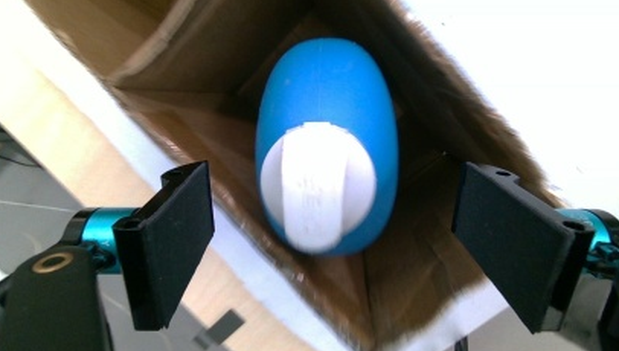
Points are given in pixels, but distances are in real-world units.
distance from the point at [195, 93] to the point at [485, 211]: 0.167 metres
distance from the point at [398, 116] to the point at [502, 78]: 0.083 metres
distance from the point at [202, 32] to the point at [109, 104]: 0.217 metres
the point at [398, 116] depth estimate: 0.274 metres
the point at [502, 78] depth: 0.259 metres
